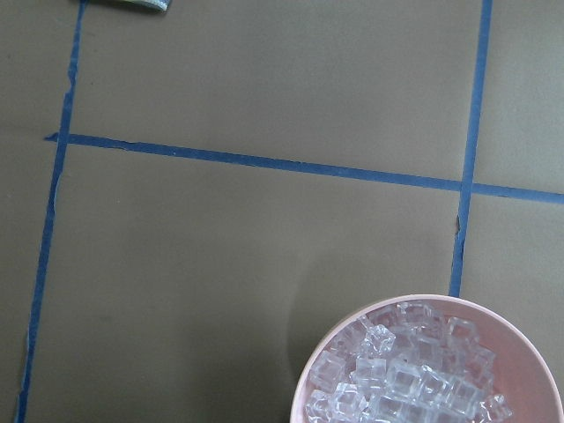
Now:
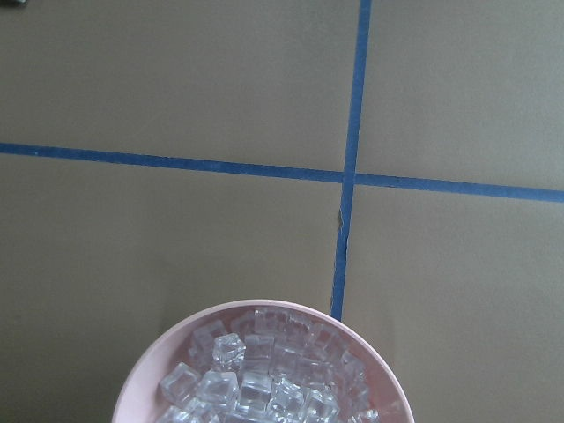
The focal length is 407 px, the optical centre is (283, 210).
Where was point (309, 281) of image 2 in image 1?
[428, 280]
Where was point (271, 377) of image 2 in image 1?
[416, 364]
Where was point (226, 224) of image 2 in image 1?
[352, 225]
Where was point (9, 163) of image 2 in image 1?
[147, 162]
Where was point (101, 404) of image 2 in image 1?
[233, 389]
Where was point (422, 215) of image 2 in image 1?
[531, 223]
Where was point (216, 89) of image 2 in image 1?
[346, 101]
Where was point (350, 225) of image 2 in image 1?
[466, 229]
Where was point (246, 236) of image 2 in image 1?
[371, 237]
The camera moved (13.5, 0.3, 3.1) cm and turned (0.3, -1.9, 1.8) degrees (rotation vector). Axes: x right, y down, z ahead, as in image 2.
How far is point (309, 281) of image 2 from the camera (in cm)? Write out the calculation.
In image 1: (428, 280)
Lens distortion: small
With the camera's turn undone = (428, 280) rotated by (-0.3, 1.9, -1.8) degrees = (446, 278)
Disparity in x = 446 − 309 = 137 px
Pixels from centre = 446 − 283 = 163 px
Depth = (focal length × move right − pixels from centre × move ahead) ÷ disparity = (407 × 13.5 − 163 × 3.1) ÷ 137 = (5494.5 − 505.3) ÷ 137 = 4989.2 ÷ 137 = 36.4 cm
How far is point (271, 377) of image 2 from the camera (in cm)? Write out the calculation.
In image 1: (416, 364)
Lens distortion: small
With the camera's turn undone = (416, 364) rotated by (-0.3, 1.9, -1.8) degrees = (436, 364)
Disparity in x = 436 − 271 = 165 px
Pixels from centre = 436 − 283 = 153 px
Depth = (focal length × move right − pixels from centre × move ahead) ÷ disparity = (407 × 13.5 − 153 × 3.1) ÷ 165 = (5494.5 − 474.3) ÷ 165 = 5020.2 ÷ 165 = 30.4 cm
